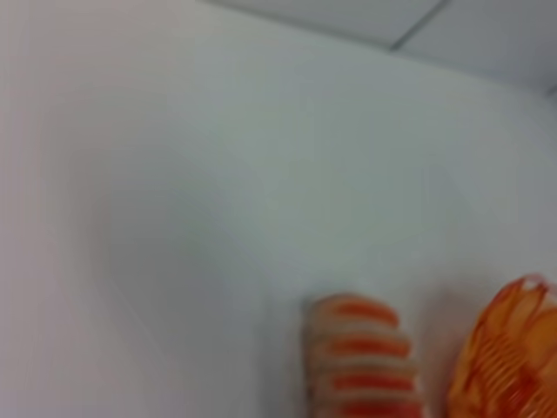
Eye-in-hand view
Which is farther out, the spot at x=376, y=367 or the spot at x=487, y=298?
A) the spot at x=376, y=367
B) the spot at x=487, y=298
B

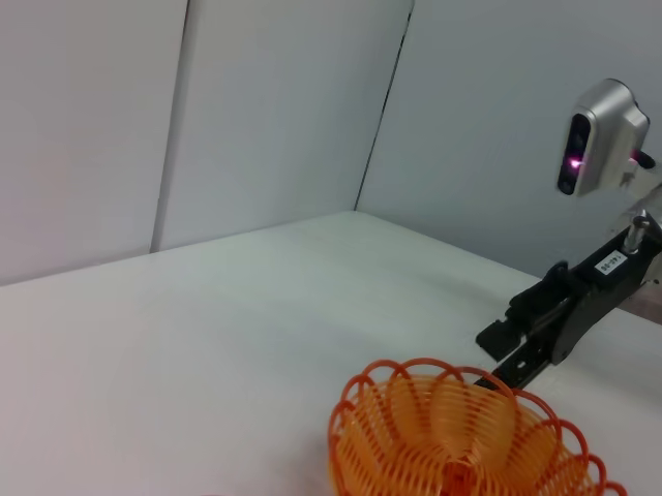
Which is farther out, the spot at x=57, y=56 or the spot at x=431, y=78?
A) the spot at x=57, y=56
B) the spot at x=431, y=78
B

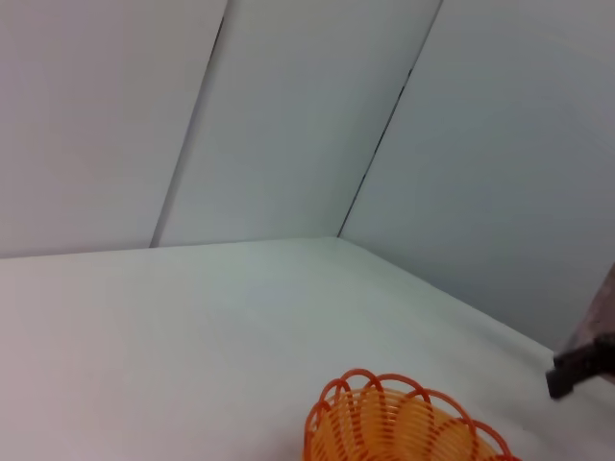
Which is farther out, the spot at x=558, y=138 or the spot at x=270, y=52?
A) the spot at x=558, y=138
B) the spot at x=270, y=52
A

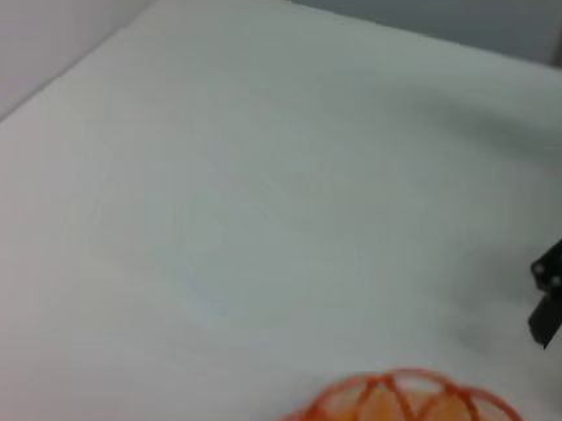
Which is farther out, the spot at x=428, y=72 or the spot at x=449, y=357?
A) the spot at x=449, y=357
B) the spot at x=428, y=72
B

